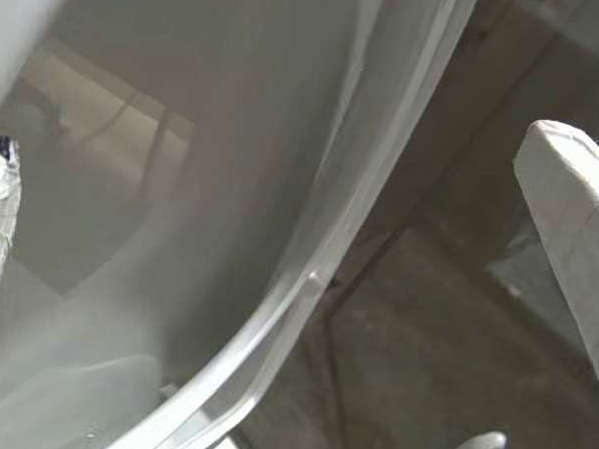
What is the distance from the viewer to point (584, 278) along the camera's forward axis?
0.365 feet

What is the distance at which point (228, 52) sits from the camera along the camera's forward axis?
0.24m

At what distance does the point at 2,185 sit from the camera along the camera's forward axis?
0.10 metres

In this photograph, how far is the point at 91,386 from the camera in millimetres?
305
